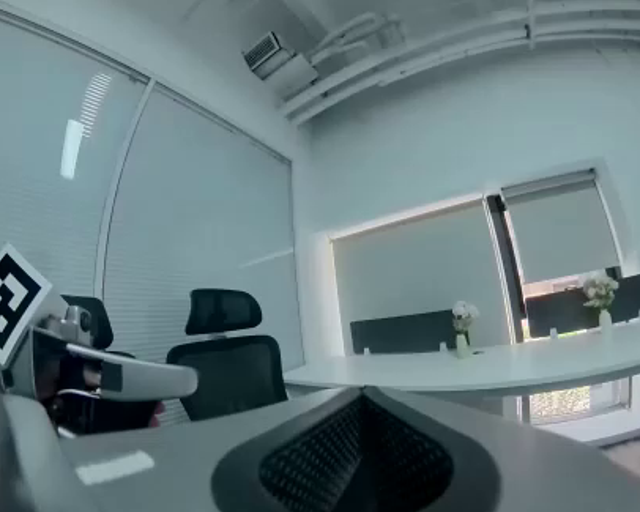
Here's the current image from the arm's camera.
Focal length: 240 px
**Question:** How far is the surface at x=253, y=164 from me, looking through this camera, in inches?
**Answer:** 64.7in

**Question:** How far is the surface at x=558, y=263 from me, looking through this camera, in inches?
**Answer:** 39.1in

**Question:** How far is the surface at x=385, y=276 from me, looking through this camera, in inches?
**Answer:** 66.6in

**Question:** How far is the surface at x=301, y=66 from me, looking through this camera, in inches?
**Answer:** 67.1in

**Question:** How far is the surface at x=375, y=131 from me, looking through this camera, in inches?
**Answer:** 71.0in

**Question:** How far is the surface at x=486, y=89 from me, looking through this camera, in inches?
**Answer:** 50.2in

